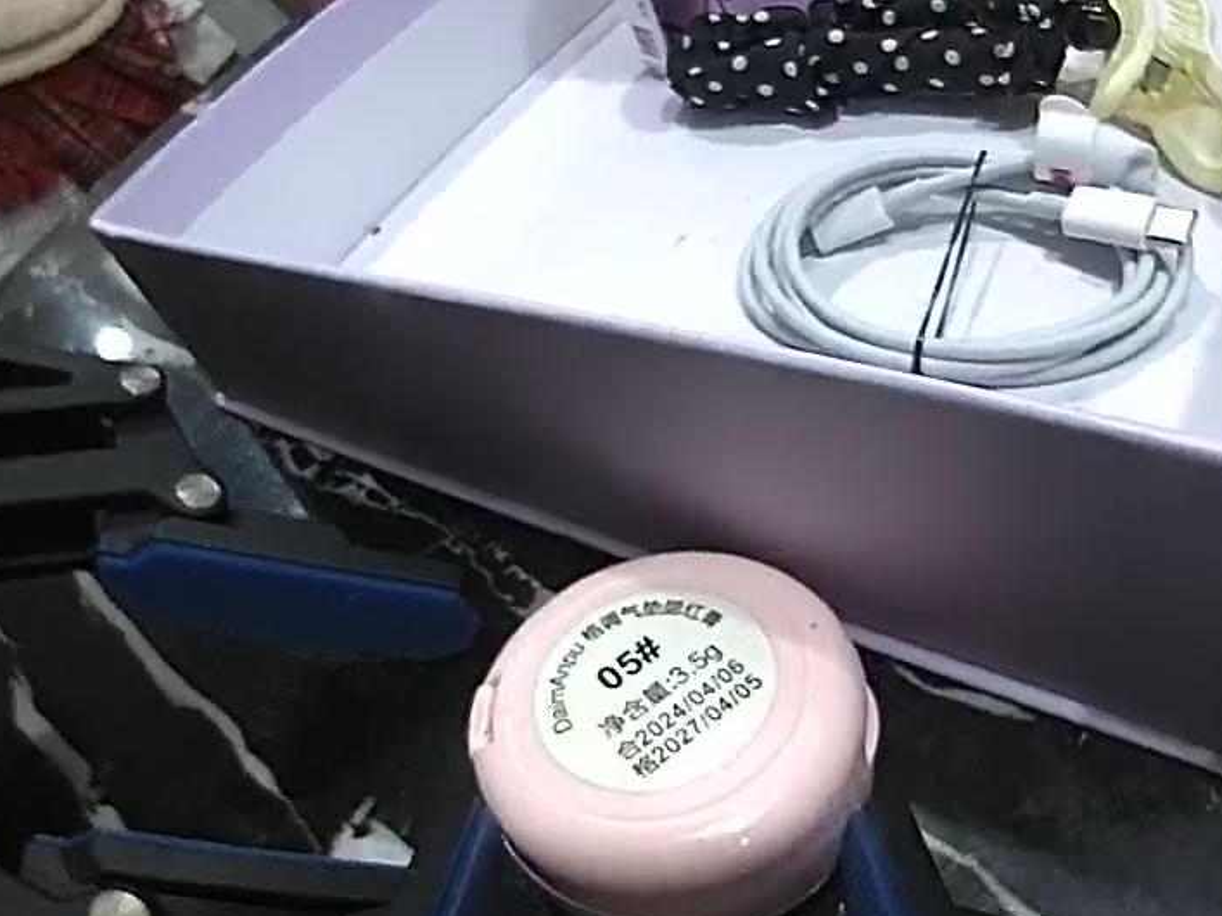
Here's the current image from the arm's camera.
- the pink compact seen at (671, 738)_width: 1.8 inches
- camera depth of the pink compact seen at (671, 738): 4.6 inches
